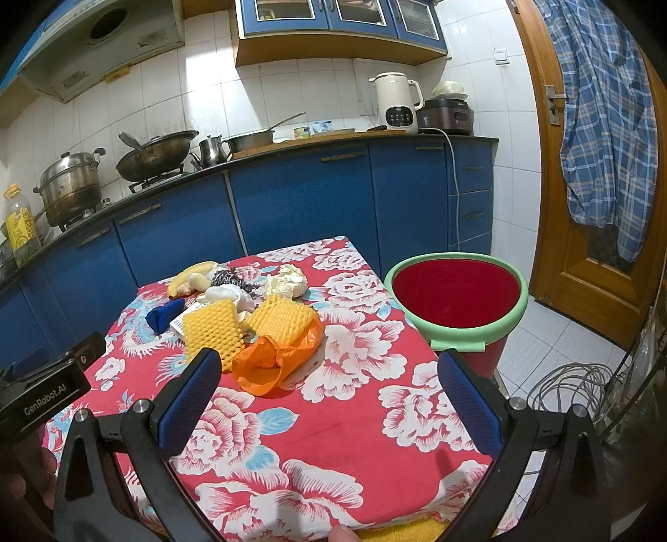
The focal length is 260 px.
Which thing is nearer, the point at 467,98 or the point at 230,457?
the point at 230,457

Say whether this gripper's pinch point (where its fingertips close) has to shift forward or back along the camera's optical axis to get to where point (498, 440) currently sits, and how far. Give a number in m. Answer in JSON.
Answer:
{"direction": "back", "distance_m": 0.076}

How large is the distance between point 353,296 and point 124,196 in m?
1.216

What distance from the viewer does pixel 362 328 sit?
303 millimetres

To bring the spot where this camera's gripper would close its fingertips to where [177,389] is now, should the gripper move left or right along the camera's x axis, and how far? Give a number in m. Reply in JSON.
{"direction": "left", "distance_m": 0.056}

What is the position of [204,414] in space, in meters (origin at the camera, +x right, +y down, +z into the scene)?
(-0.129, 0.140, 0.208)

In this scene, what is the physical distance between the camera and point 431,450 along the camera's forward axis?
152mm

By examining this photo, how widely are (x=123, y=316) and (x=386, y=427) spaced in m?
0.564

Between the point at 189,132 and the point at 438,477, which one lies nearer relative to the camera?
the point at 438,477

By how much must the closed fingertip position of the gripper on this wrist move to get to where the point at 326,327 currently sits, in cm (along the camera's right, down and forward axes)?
(-0.8, 2.8, 18.8)

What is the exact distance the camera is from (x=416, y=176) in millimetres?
882

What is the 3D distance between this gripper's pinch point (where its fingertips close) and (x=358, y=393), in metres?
0.117

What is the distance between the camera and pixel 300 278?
369 mm

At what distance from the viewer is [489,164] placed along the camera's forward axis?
1.024 m

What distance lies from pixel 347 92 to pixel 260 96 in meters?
0.465

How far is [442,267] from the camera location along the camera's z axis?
0.488 meters

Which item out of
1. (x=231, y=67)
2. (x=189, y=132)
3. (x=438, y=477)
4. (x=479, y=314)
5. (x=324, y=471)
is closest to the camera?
(x=438, y=477)

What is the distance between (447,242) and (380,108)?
661 millimetres

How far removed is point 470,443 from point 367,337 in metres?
0.168

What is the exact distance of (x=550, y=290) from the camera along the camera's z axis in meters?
0.891

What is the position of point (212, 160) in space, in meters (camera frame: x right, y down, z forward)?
(-0.502, -0.488, 0.917)

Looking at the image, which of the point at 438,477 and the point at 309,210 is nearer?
the point at 438,477

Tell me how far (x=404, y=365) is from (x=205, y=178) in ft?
2.235

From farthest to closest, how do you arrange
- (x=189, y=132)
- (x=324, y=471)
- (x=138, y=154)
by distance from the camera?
1. (x=189, y=132)
2. (x=138, y=154)
3. (x=324, y=471)

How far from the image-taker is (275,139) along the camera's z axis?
1.069 meters

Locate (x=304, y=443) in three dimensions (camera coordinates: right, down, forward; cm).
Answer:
(-2.3, 13.7, 17.7)

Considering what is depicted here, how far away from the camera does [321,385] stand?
0.234 m
